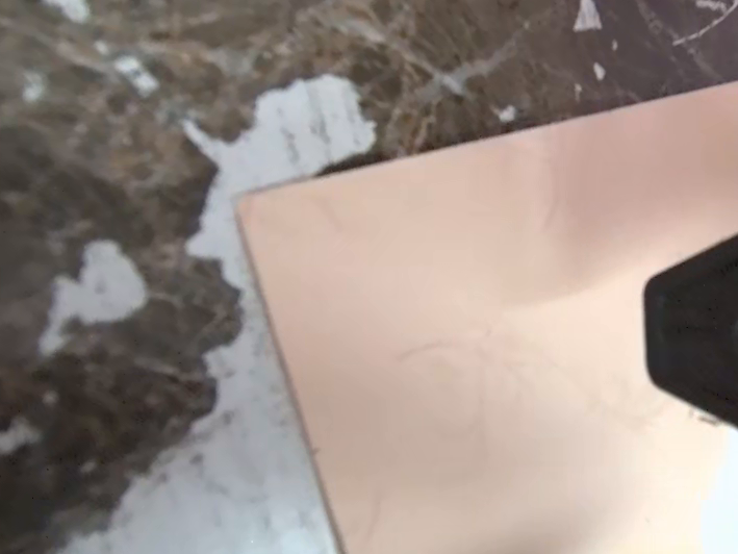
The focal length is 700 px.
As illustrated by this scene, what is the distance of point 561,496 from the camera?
11.5cm

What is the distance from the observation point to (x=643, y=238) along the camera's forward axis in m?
0.12

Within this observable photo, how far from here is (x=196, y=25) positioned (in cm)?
9.2

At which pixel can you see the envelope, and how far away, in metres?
[520,371], 0.112 metres

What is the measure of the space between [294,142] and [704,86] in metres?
0.09

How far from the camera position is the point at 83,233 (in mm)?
87

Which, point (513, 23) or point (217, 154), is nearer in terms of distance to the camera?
point (217, 154)

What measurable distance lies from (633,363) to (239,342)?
0.229 feet

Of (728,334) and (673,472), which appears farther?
(673,472)

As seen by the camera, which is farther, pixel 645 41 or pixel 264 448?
pixel 645 41

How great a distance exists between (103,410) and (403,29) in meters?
0.06

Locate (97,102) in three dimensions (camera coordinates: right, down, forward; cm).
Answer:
(-2.7, -1.8, 8.8)

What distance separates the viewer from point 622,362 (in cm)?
12.2

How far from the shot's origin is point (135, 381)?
0.292 feet

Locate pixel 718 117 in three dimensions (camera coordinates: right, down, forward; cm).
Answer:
(7.4, -3.3, 13.7)

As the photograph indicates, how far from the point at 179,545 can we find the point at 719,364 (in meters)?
0.07

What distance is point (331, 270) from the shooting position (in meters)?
0.10

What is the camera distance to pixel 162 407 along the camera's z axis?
90 mm
